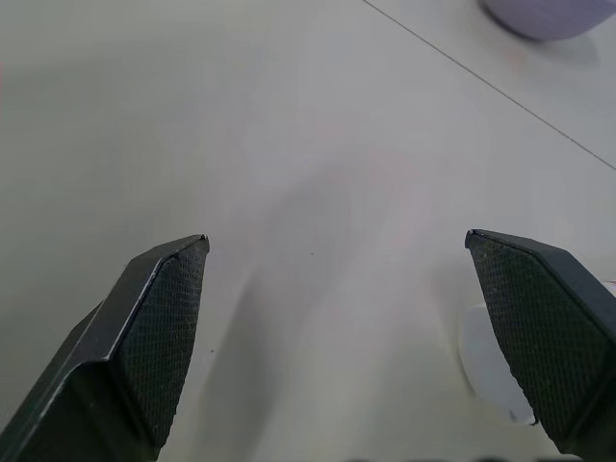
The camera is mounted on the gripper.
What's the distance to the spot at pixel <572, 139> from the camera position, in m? 0.301
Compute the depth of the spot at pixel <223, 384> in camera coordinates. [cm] 11.8
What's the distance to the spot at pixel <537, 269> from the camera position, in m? 0.072
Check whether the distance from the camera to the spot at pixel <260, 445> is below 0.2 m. Yes
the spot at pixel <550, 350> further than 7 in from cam No
